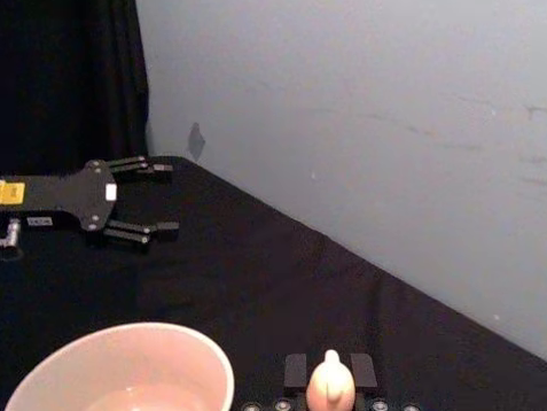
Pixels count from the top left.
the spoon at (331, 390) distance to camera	0.138 m
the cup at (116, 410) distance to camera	0.327 m
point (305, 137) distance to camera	0.617 m
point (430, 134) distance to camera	0.455 m
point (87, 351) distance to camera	0.322 m
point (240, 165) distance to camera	0.773 m
